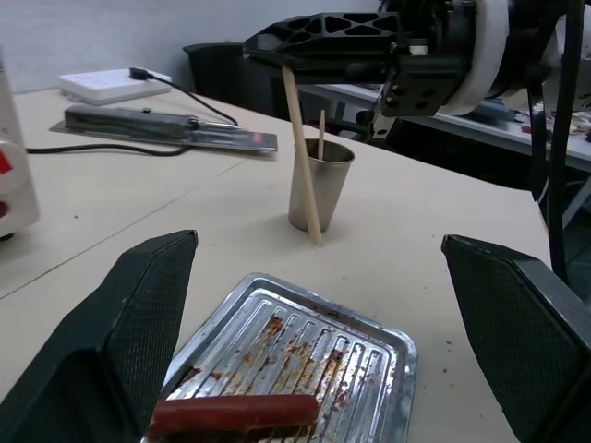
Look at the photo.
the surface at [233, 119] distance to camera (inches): 26.3
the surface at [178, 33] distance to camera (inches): 31.8
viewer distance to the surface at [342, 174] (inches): 14.9
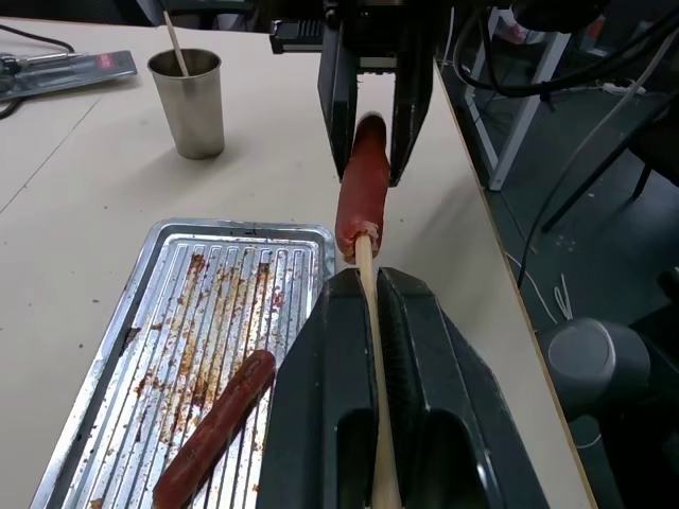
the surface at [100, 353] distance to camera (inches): 9.8
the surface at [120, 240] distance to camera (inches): 12.6
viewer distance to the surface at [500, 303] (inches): 11.9
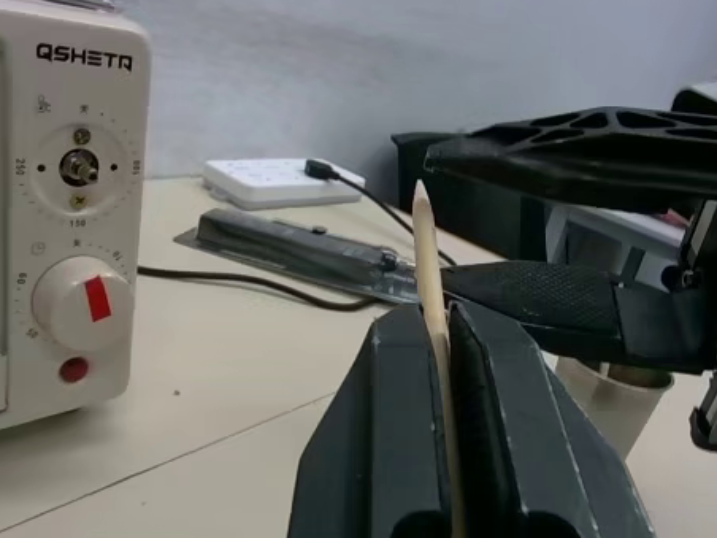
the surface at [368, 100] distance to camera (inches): 34.0
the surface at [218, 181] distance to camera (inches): 27.5
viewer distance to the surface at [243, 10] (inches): 27.8
